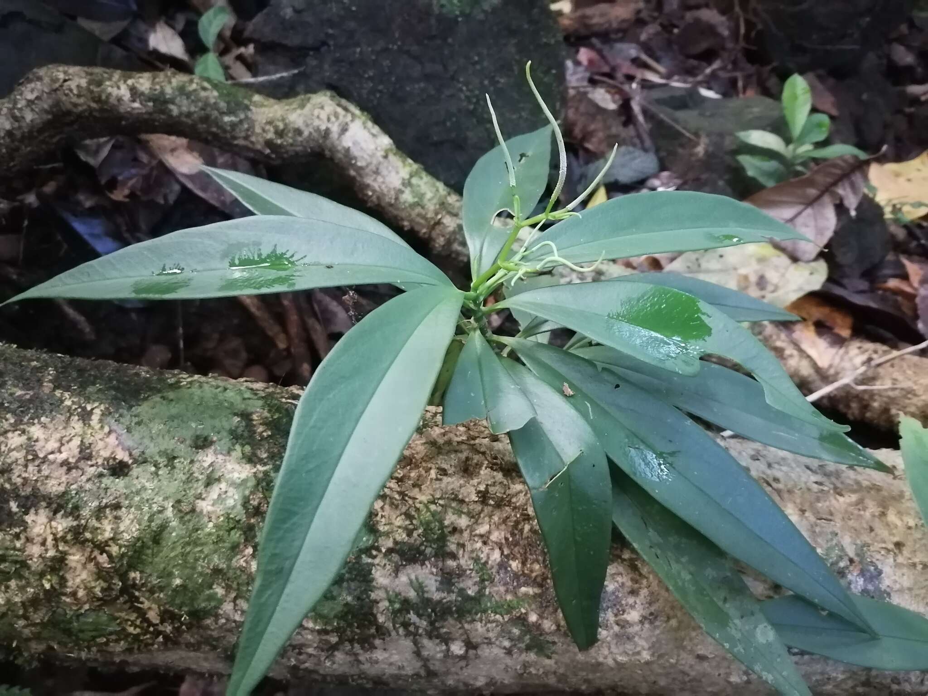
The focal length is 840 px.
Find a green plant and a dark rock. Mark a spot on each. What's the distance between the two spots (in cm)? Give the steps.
Green plant: pixel (800, 145), depth ≈ 48.1 cm
Dark rock: pixel (858, 242), depth ≈ 47.3 cm
Gap in the image plane ≈ 6.4 cm
Depth gap = 48.1 - 47.3 = 0.8 cm
Total distance = sqrt(gap in the image plane^2 + depth gap^2) = sqrt(6.4^2 + 0.8^2) = 6.4 cm
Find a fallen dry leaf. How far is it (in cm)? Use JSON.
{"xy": [754, 272], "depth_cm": 44.0}
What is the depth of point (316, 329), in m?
0.404
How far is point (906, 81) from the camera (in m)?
0.652
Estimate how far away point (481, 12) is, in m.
0.449
